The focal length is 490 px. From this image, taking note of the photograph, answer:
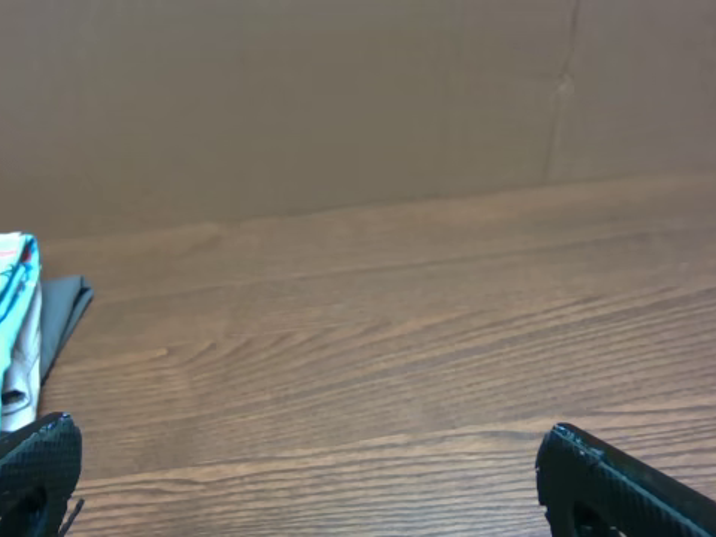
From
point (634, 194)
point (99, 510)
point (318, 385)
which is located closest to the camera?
point (99, 510)

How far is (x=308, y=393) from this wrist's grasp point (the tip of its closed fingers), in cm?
25.1

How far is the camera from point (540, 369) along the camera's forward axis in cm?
35.8

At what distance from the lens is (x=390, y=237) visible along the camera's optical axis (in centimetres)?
54.5

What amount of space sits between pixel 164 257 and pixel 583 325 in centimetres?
41.6

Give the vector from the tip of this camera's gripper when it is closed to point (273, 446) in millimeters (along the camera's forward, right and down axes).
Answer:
(204, -43, 78)

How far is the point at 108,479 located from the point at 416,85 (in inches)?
19.36

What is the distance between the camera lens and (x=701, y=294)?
1.424ft

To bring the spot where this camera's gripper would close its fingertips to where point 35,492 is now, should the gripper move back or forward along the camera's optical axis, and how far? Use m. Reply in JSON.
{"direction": "back", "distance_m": 0.019}

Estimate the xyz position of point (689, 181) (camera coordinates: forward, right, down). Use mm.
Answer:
(656, 423, -112)

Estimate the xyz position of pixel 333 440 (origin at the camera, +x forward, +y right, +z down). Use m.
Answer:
(0.304, -0.016, 0.108)

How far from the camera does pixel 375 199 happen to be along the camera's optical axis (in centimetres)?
62.8

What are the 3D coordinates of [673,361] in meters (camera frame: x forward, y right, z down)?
(0.362, 0.223, 0.066)

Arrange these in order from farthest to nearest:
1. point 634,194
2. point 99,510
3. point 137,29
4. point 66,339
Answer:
1. point 634,194
2. point 137,29
3. point 66,339
4. point 99,510

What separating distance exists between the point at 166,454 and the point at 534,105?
1.818 feet

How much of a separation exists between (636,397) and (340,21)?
0.436 meters

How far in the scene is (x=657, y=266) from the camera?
47.8cm

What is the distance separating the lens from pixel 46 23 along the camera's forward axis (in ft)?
1.480

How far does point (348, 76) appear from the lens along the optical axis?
1.773 feet

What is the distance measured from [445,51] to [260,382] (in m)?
0.416

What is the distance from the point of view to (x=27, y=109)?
488mm

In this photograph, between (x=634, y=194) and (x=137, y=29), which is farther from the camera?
(x=634, y=194)

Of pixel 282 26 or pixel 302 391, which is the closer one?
pixel 302 391

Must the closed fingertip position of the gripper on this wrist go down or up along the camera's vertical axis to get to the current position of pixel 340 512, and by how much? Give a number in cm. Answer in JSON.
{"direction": "down", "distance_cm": 9.8}

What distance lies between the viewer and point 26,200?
53.8 centimetres

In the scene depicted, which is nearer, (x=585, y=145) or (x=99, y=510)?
(x=99, y=510)

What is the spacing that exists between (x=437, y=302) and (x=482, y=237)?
0.450 feet
